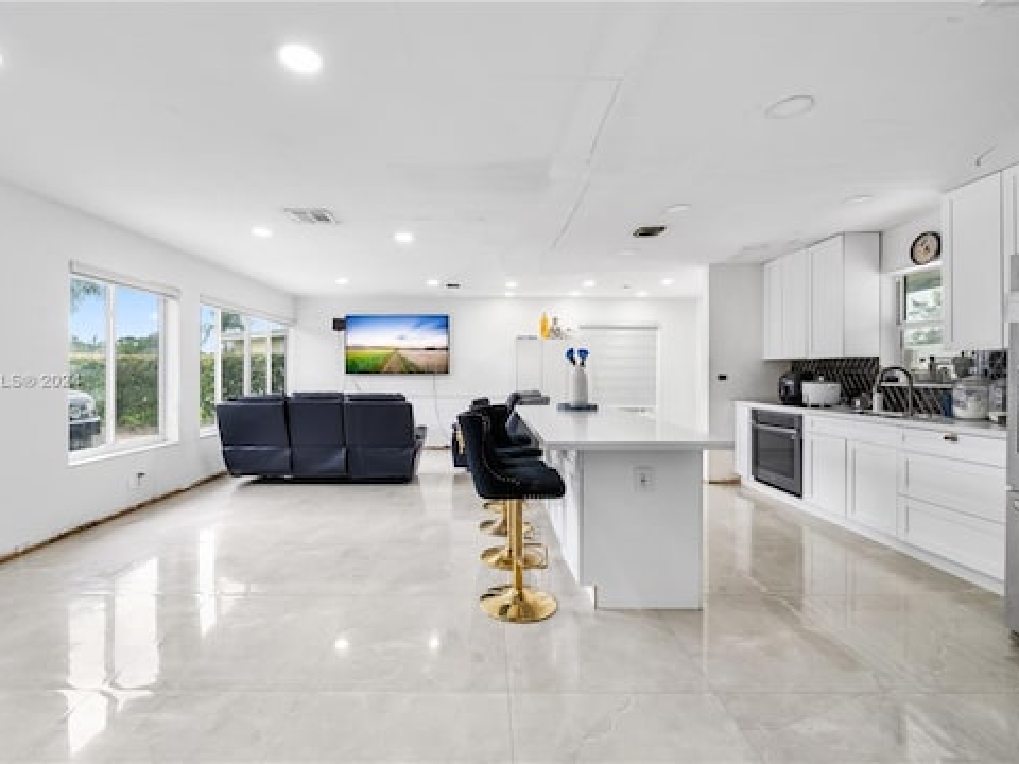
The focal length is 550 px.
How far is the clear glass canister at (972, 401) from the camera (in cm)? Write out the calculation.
Edges: (970, 376), (970, 421)
Actual size ≈ 29.2 cm
Size in the image = 421 − 376 = 45 px
Distance = focal length × actual size / size in the image = 550 × 29.2 / 45 = 356.9 cm
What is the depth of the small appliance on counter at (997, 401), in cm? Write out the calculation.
Edges: (998, 377), (998, 424)
Actual size ≈ 30.5 cm
Size in the image = 424 − 377 = 47 px
Distance = focal length × actual size / size in the image = 550 × 30.5 / 47 = 356.9 cm
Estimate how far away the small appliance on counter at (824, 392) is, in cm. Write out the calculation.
Edges: (801, 392), (842, 392)
Actual size ≈ 37.8 cm
Size in the image = 842 − 801 = 41 px
Distance = focal length × actual size / size in the image = 550 × 37.8 / 41 = 507.1 cm
